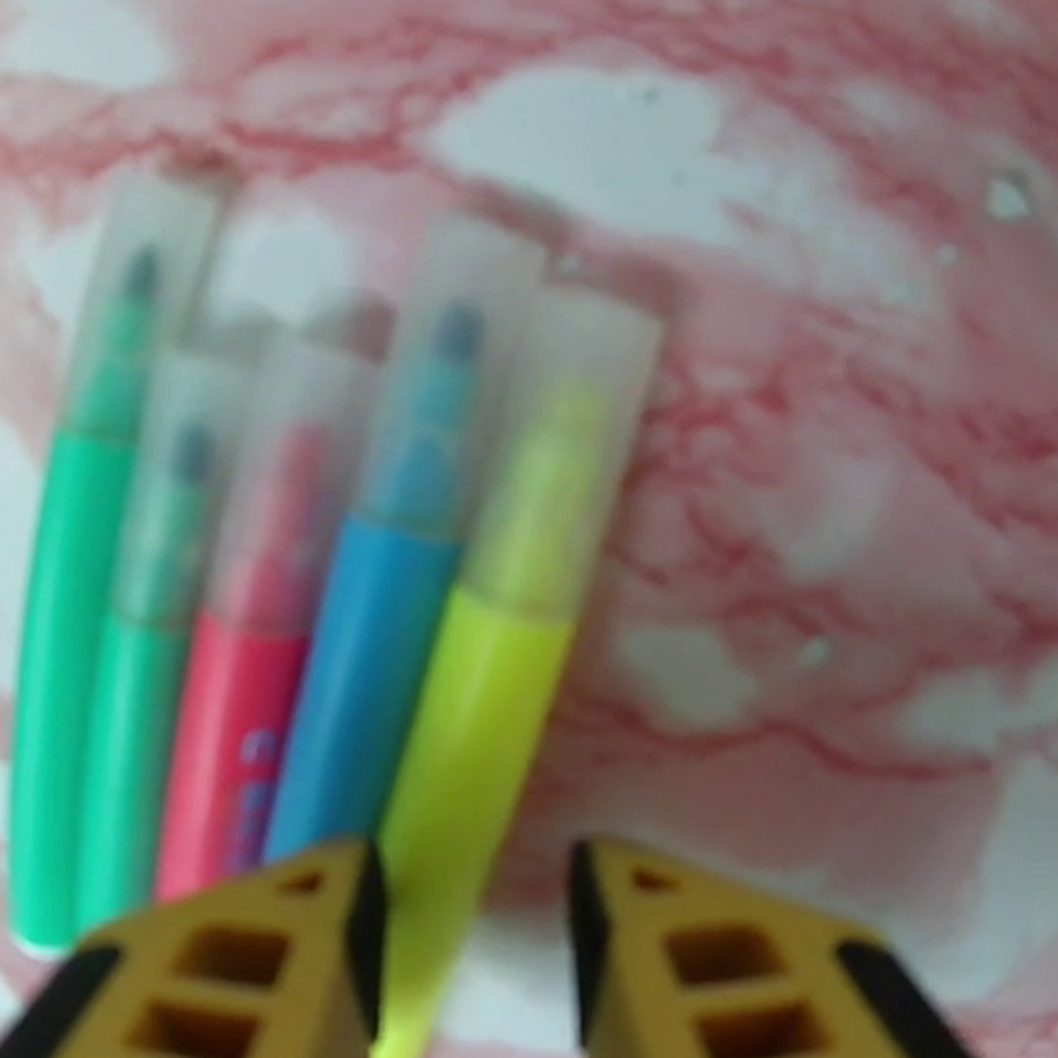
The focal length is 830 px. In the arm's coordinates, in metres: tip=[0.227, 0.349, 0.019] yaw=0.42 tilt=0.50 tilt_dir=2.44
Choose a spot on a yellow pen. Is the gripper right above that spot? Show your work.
Yellow pen: at (498, 697)
Where the gripper would land: (515, 861)
Gap right in the image ≈ -0.001 m
Gap up in the image ≈ 0.024 m
Image right, in the arm's axes = (cos(yaw), sin(yaw)) = (cos(0.42), sin(0.42)) = (0.913, 0.408)
Image up, in the arm's axes = (-sin(yaw), cos(yaw)) = (-0.408, 0.913)
Move = gap right × image right + gap up × image up = -0.001 × (0.913, 0.408) + 0.024 × (-0.408, 0.913) = (-0.011, 0.022) m
New position = tip + move = (0.227, 0.349) + (-0.011, 0.022) = (0.216, 0.371) m
Length of the move = √((-0.011)² + 0.022²) = 0.025 m
Lined up (within 0.02 m)? 0.025 ≥ 0.02, so no
